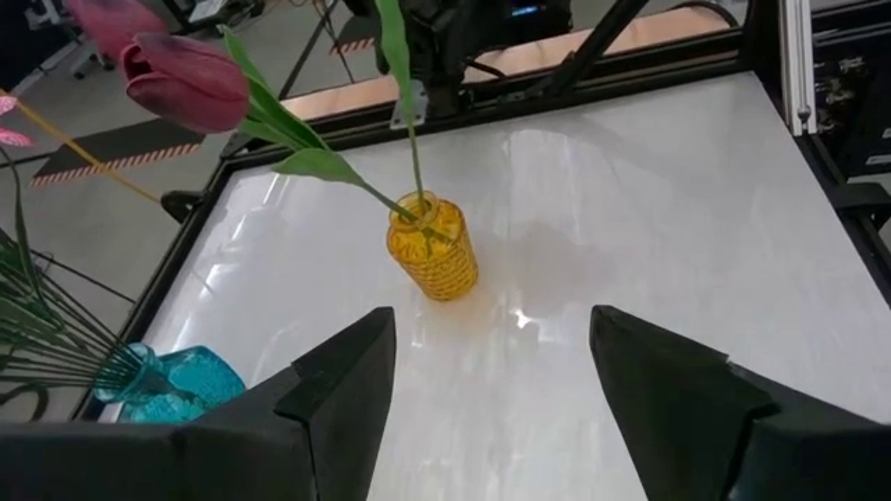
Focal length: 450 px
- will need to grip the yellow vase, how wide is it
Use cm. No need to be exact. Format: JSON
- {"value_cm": 7}
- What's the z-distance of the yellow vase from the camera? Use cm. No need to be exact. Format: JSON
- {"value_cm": 38}
